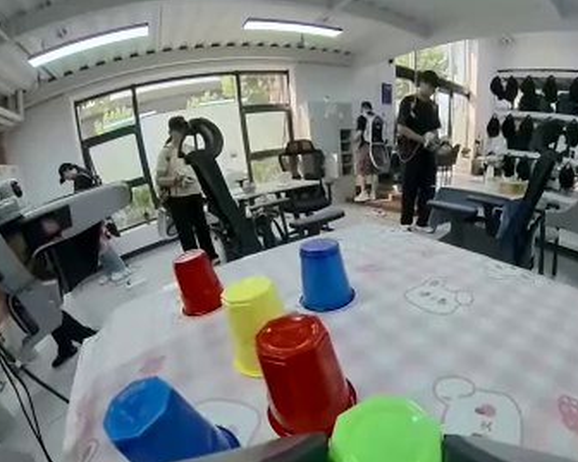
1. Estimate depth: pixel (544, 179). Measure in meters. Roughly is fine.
Roughly 0.75 meters.
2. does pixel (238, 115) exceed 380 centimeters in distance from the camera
Yes.
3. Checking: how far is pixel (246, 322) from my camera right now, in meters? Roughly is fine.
Roughly 0.22 meters.
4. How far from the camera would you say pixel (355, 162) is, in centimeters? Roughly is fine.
Roughly 500 centimeters.
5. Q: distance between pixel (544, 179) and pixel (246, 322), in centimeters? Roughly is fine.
Roughly 121 centimeters.
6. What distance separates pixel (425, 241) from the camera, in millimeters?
Roughly 481 millimeters.
